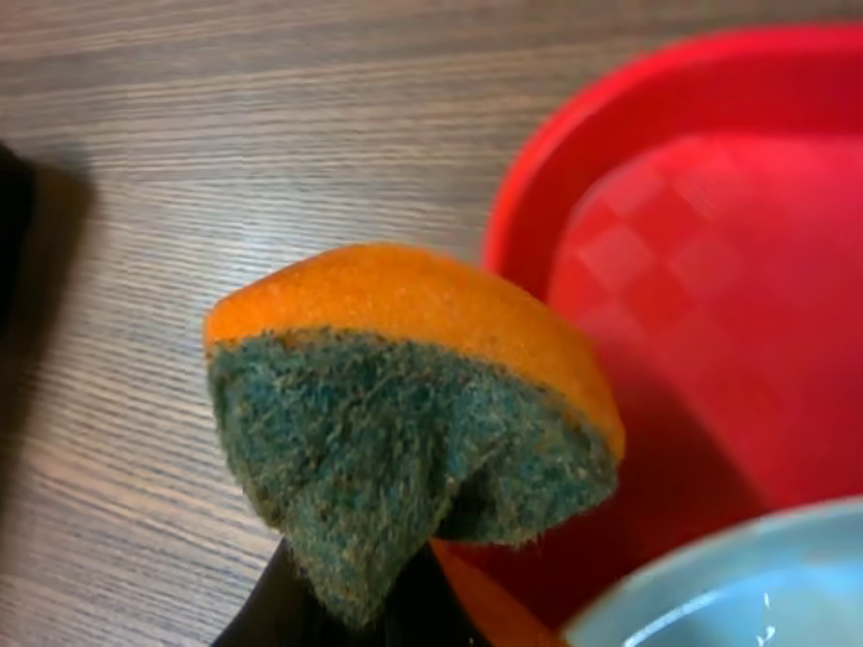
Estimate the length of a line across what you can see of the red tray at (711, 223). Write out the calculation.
True size ≈ 10.1 cm
Opposite edges: (697, 42), (697, 536)
Size in the image = 536 − 42 = 494 px
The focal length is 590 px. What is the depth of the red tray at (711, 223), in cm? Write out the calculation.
Distance from the camera = focal length × true size ÷ size in the image = 590 × 10.1 ÷ 494 = 12.1 cm
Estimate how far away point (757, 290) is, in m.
0.120
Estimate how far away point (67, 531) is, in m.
0.168
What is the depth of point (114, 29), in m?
0.208
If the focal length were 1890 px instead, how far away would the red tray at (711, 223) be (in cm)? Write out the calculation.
Distance from the camera = focal length × true size ÷ size in the image = 1890 × 10.1 ÷ 494 = 38.6 cm
